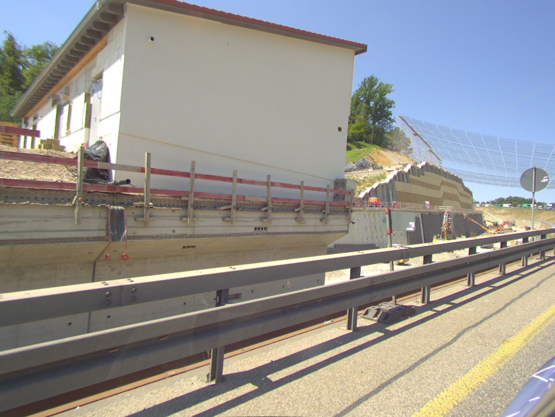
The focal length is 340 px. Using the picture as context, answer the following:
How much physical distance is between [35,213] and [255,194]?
668 centimetres

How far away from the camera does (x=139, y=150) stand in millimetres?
9262

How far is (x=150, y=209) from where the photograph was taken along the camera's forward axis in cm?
899

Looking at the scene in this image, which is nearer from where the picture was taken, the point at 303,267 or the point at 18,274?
the point at 18,274

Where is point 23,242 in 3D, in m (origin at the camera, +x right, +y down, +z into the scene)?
(-5.36, 0.69, 7.10)

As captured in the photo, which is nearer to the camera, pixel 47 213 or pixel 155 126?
pixel 47 213

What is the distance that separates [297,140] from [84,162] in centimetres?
798

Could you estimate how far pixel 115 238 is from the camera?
8077mm

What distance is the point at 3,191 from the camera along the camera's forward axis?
22.5 ft

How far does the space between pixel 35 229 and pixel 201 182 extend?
4.60m

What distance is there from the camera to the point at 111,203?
27.0ft

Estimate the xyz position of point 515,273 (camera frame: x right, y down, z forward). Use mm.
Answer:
(5577, 1468, 8256)

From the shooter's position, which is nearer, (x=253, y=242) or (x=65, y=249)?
(x=65, y=249)

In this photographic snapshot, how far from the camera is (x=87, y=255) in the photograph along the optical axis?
856 cm

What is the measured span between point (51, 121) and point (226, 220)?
35.2ft

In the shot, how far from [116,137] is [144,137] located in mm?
739

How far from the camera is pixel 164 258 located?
1048 centimetres

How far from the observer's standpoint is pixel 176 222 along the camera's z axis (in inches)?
374

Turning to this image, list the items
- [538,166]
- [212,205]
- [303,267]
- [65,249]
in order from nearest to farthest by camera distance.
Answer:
[65,249] < [212,205] < [538,166] < [303,267]

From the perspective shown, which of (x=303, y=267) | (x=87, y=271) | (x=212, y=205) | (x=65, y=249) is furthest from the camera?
(x=303, y=267)

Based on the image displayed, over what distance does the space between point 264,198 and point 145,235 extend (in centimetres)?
416

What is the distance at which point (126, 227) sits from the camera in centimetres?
832

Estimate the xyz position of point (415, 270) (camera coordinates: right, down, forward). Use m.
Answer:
(16.47, 7.19, 41.88)
